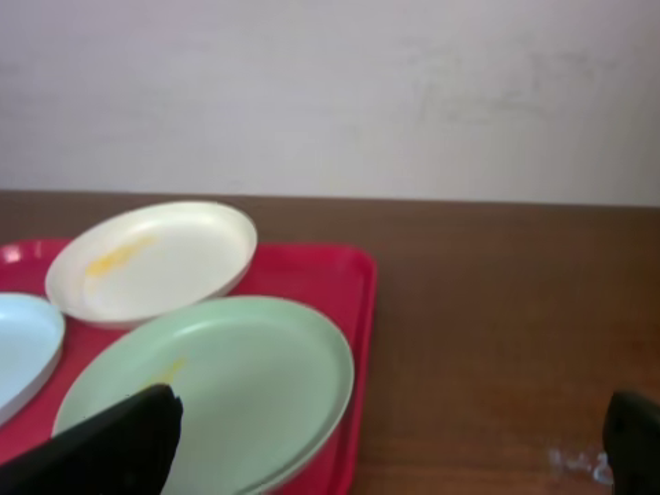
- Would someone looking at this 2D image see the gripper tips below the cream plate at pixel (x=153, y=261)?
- yes
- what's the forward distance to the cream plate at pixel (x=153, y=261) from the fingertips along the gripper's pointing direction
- 33.9 cm
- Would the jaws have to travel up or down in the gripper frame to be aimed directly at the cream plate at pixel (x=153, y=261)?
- down
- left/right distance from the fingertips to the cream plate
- left 24.8 cm
